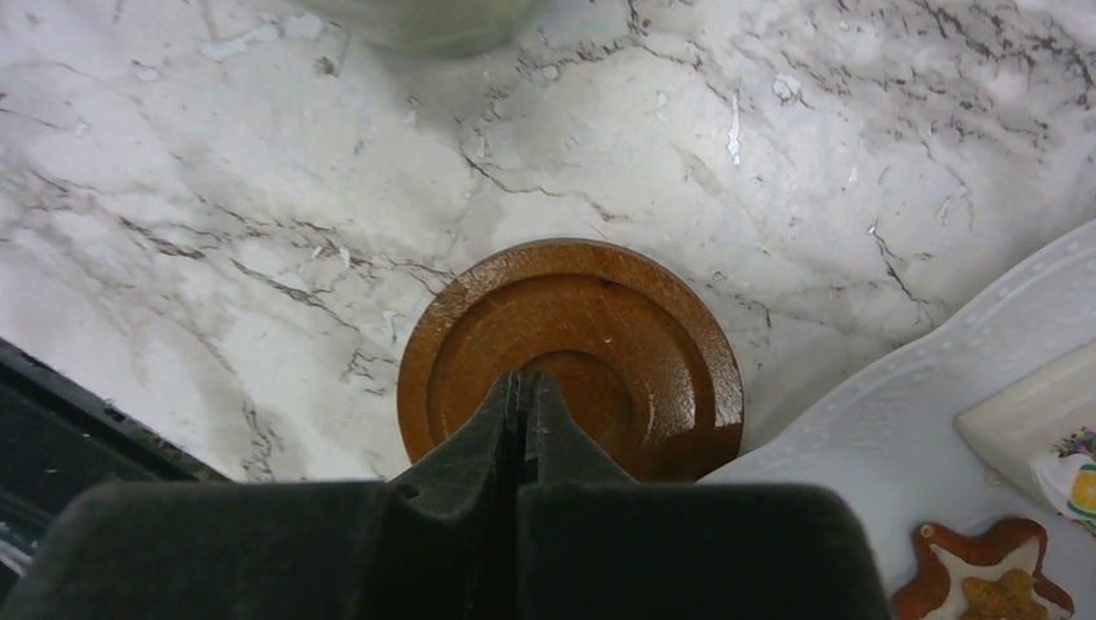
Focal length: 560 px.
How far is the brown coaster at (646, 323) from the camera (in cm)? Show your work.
Physical span ≈ 10.2 cm
Opposite edges: (407, 343), (738, 370)
Span in the image = √((738 − 407)² + (370 − 343)²) = 332 px
Depth = focal length × physical span ÷ span in the image = 560 × 10.2 ÷ 332 = 17.2 cm
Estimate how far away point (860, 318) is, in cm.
17.2
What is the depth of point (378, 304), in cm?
18.5
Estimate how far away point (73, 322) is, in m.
0.197
